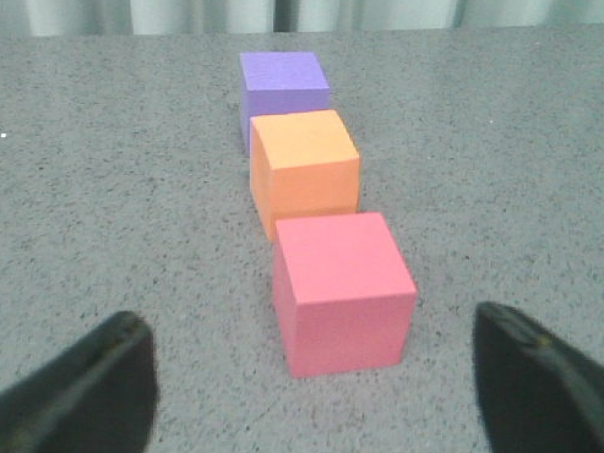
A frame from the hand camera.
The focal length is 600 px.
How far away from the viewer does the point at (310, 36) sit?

63.9 centimetres

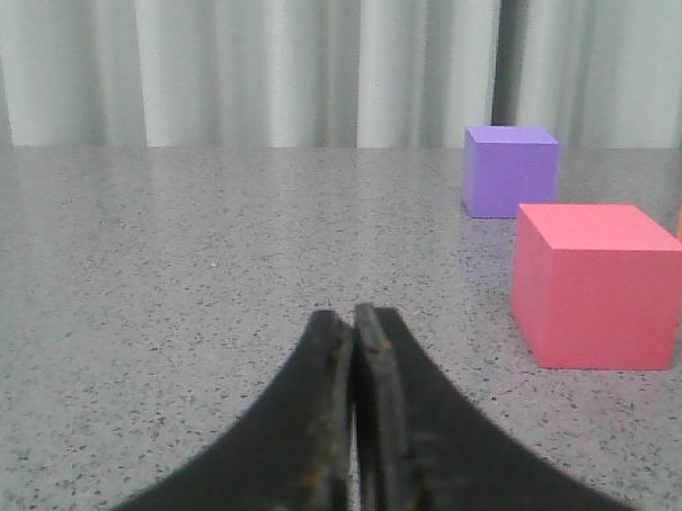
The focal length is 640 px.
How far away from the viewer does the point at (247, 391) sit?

28.6 centimetres

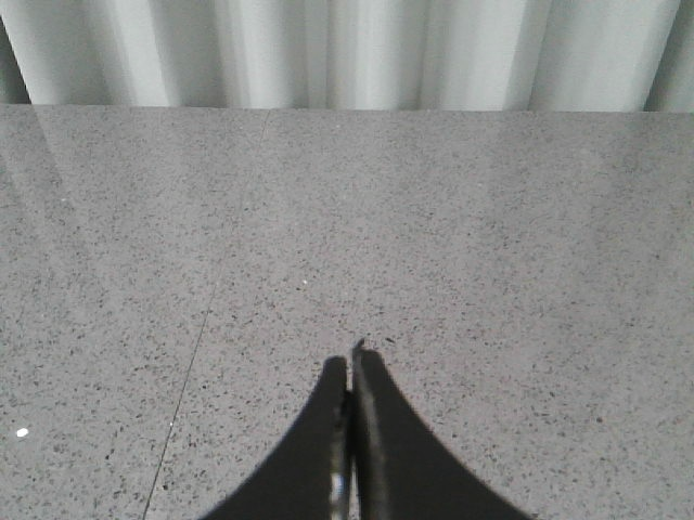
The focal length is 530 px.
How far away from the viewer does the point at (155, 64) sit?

59.3 centimetres

